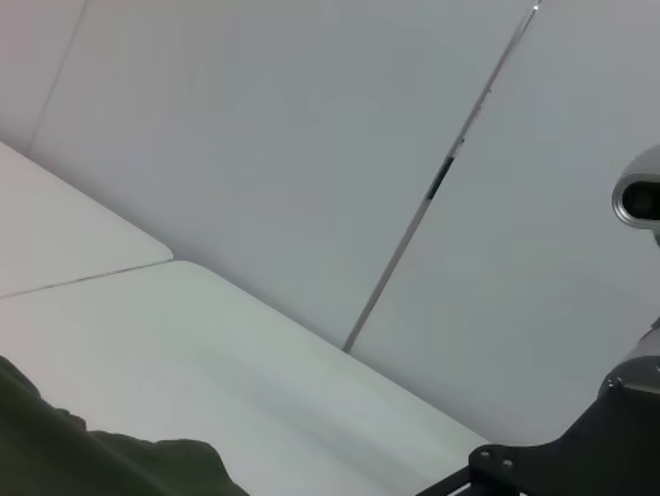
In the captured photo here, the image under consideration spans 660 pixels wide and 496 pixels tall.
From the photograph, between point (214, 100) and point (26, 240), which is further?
point (214, 100)

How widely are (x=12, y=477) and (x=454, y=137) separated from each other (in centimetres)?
46.8

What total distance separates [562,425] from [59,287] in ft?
1.385

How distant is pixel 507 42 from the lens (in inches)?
29.35

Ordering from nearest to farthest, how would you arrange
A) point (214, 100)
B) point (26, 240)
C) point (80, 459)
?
point (80, 459)
point (26, 240)
point (214, 100)

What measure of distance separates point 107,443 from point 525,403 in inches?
16.19

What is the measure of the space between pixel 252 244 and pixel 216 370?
205 mm

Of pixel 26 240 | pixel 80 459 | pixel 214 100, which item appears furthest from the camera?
pixel 214 100

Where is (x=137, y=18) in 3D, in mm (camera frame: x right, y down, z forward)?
(-172, -205, 833)

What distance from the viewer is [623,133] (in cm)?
72.9

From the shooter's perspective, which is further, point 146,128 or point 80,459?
point 146,128

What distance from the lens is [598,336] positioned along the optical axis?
75.3 centimetres

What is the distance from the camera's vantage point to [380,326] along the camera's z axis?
2.645ft

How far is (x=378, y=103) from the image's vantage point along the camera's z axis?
78.1cm

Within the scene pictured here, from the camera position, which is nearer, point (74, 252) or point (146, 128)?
point (74, 252)

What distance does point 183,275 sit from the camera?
79.7 cm

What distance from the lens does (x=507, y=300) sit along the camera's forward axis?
2.530ft

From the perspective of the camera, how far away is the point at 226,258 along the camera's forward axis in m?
0.841

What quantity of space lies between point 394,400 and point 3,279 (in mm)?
326

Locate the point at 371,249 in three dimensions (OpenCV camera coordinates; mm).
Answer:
(36, 1, 800)

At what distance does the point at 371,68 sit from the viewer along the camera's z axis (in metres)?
0.779

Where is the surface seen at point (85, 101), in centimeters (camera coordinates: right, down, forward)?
(-22.8, -13.6, 86.0)

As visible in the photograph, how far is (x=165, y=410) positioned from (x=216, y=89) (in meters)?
0.356
